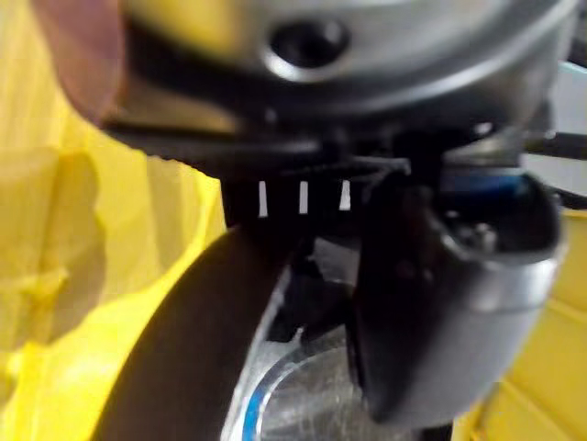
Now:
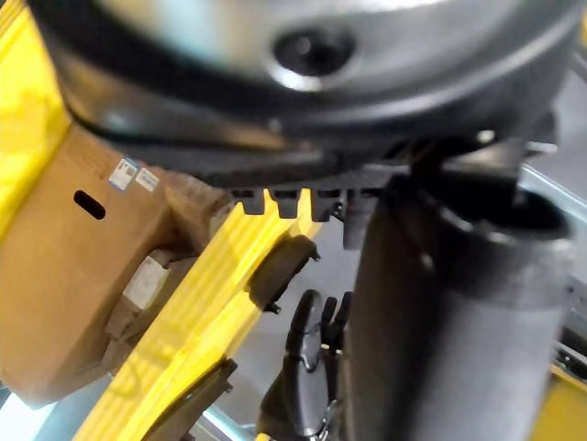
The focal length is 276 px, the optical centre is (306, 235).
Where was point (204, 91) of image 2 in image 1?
moved
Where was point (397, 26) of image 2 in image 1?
moved
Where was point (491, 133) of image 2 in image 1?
moved
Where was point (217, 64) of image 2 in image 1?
moved
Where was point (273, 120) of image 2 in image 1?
moved
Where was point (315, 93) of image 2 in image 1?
moved
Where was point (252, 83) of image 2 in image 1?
moved
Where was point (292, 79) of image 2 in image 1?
moved
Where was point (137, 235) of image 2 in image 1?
out of view
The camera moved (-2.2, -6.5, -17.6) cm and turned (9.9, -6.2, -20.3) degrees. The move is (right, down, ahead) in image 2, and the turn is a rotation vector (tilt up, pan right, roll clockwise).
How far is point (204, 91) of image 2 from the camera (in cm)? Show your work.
In image 1: it moved, so can't triangulate
Depth by eye ≈ 4.4 cm
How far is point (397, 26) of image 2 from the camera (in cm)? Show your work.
In image 1: it moved, so can't triangulate
Depth by eye ≈ 3.9 cm
